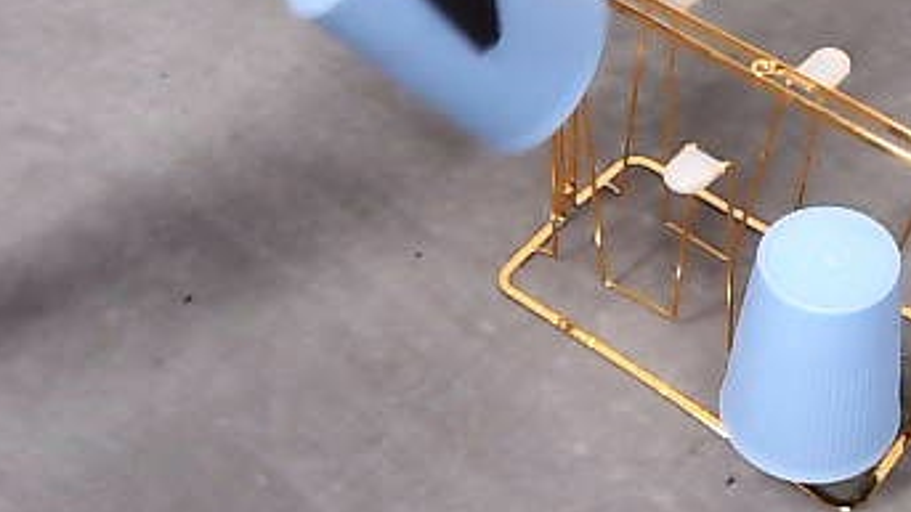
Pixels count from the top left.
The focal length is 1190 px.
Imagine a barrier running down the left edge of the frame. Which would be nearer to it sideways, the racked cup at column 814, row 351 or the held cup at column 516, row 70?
the held cup
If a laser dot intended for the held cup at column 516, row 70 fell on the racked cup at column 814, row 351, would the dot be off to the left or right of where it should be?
right
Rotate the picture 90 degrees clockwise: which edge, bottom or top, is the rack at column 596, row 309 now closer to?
bottom
